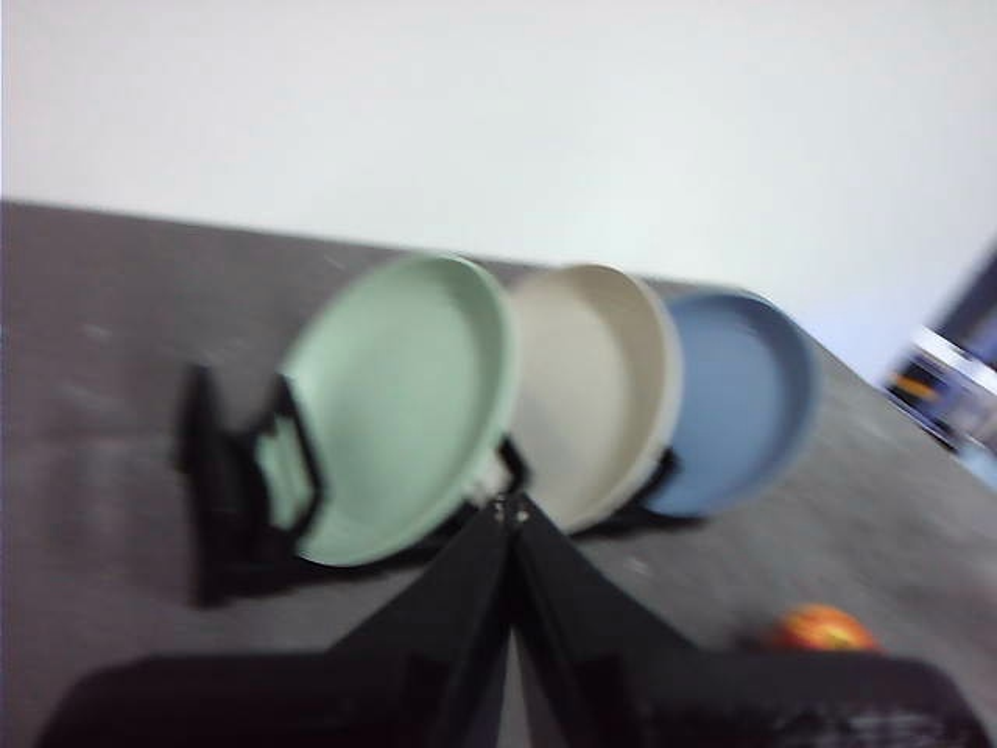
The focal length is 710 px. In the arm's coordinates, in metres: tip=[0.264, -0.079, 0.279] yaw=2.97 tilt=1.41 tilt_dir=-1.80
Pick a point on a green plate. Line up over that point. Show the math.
Green plate: pixel (399, 373)
Going straight down, the gripper lands: below the picture
Error right in the picture ≈ -0.021 m
Error up in the picture ≈ 0.309 m
Picture right, in the arm's axes = (cos(yaw), sin(yaw)) = (cos(2.97), sin(2.97)) = (-0.985, 0.171)
Picture up, in the arm's axes = (-sin(yaw), cos(yaw)) = (-0.171, -0.985)
Move = error right × picture right + error up × picture up = -0.021 × (-0.985, 0.171) + 0.309 × (-0.171, -0.985) = (-0.032, -0.308) m
New position = tip + move = (0.264, -0.079) + (-0.032, -0.308) = (0.232, -0.387) m
Distance to move = √((-0.032)² + (-0.308)²) = 0.310 m
Already lined up (within 0.02 m)? 0.310 ≥ 0.02, so no
